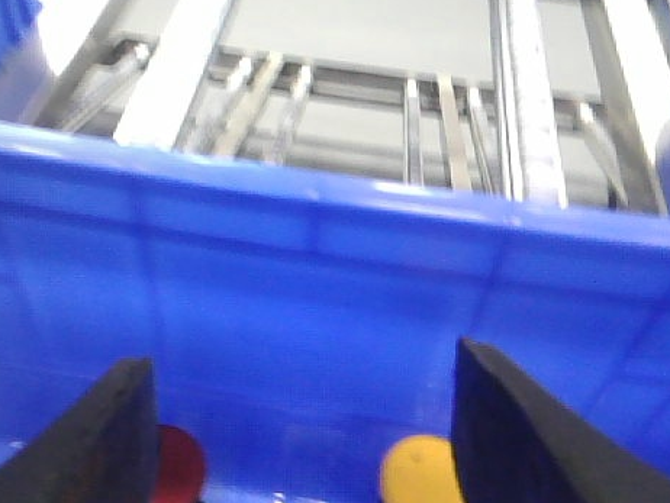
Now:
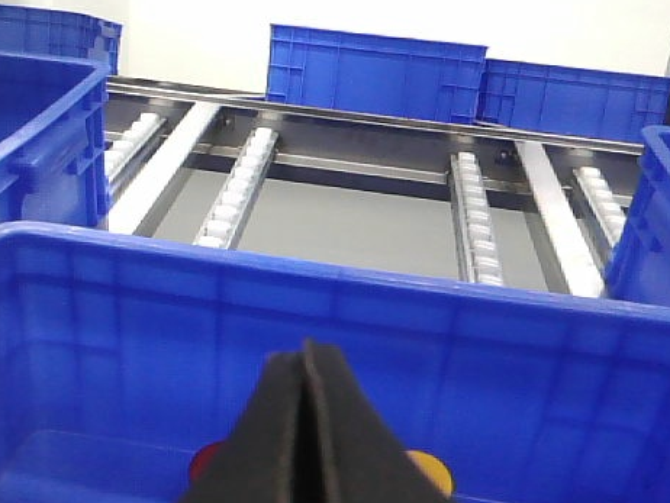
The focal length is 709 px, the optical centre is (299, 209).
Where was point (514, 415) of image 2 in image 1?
[571, 368]
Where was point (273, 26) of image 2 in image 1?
out of view
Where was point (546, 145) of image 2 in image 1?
out of view
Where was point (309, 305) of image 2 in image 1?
[277, 234]
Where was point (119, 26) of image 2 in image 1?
out of view
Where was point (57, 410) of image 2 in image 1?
out of view
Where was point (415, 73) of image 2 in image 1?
out of view
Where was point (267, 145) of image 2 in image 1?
out of view
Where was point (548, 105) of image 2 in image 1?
out of view
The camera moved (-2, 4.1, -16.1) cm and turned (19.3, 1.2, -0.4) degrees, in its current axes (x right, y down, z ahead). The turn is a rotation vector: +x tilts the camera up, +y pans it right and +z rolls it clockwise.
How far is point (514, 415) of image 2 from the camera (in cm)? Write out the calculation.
In image 1: (571, 368)
Lens distortion: small
With the camera's turn undone = (571, 368) rotated by (-19.3, -1.2, 0.4) degrees = (591, 650)
Parallax in y = 650 - 415 = 235 px
Pixels from centre = 650 - 209 = 441 px
Depth = (focal length * move down - pixels from centre * move ahead) / parallax = (709 * 4.1 - 441 * (-16.1)) / 235 = (2906.9 - (-7100.1)) / 235 = 10007 / 235 = 42.6 cm
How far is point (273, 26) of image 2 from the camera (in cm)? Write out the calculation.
In image 1: out of view, so can't triangulate
Depth by eye ≈ 128.4 cm
